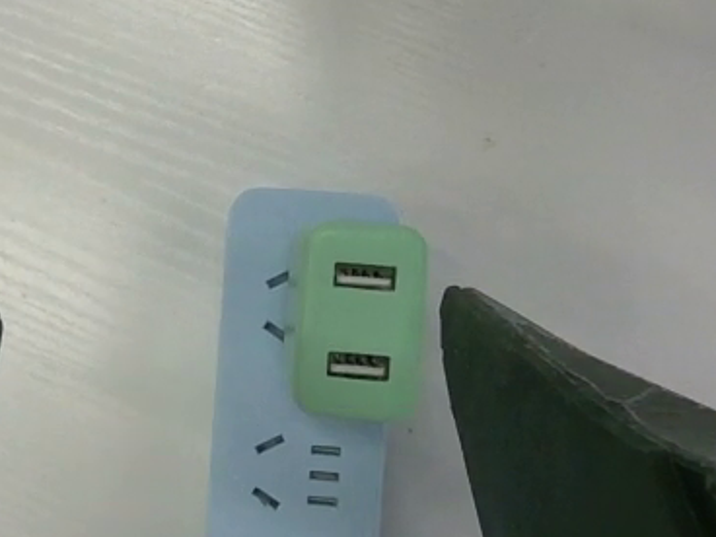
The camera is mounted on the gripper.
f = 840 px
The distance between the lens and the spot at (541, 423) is 11 cm.
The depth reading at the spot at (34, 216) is 23 cm.
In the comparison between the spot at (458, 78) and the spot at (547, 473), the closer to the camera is the spot at (547, 473).
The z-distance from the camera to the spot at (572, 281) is 25 cm.
